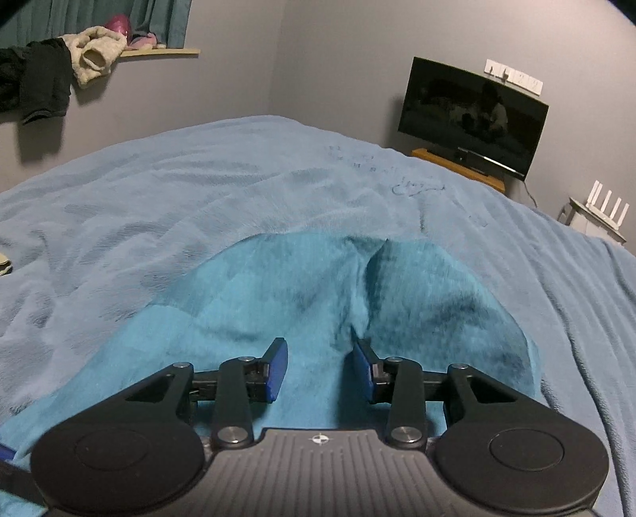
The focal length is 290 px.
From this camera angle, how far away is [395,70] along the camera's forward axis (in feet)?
4.750

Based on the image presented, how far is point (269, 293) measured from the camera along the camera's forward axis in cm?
18.2

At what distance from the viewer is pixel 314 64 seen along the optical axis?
1669 millimetres

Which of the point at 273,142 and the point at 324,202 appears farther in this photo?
the point at 273,142

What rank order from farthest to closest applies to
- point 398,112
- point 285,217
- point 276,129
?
1. point 398,112
2. point 276,129
3. point 285,217

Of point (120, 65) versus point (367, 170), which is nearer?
point (367, 170)

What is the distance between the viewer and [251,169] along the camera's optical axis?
0.539 metres

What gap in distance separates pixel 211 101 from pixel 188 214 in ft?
5.519

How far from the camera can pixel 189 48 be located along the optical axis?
4.007 feet

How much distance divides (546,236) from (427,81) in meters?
1.146

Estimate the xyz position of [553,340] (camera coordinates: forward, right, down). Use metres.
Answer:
(0.287, 0.301, 0.084)

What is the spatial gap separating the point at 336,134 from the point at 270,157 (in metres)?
0.374

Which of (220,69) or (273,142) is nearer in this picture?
(273,142)

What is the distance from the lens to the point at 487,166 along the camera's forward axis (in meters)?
1.353

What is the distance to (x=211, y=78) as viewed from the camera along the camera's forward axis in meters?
1.480

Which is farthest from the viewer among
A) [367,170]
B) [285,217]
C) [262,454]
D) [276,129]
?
[276,129]

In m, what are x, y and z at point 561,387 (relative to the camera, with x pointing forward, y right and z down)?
(0.243, 0.288, 0.134)

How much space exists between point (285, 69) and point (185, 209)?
198.9cm

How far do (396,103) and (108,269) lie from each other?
182.1 centimetres

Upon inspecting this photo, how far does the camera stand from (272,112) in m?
2.024

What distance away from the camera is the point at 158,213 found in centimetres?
37.8

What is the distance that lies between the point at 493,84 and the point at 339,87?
1.002 m

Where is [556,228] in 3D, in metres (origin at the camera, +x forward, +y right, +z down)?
(0.643, 0.683, -0.135)
